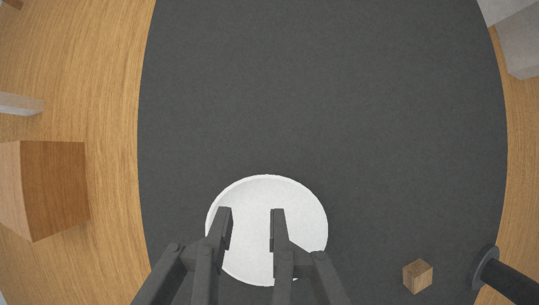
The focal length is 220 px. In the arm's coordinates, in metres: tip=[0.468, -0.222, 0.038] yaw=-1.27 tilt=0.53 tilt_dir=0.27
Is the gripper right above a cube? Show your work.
Cube: pixel (417, 276)
Spot straight below the gripper: (257, 188)
Gap right in the picture ≈ 0.192 m
Gap up in the picture ≈ -0.113 m
Picture right, in the arm's axes = (cos(yaw), sin(yaw)) = (cos(-1.27), sin(-1.27)) = (0.296, -0.955)
Picture up, in the arm's axes = (-sin(yaw), cos(yaw)) = (0.955, 0.296)
Move = gap right × picture right + gap up × picture up = 0.192 × (0.296, -0.955) + (-0.113) × (0.955, 0.296) = (-0.051, -0.217) m
Goal = tip + move = (0.468, -0.222) + (-0.051, -0.217) = (0.417, -0.439) m
Distance to move = √((-0.051)² + (-0.217)²) = 0.223 m
Lined up (within 0.02 m)? 0.223 ≥ 0.02, so no
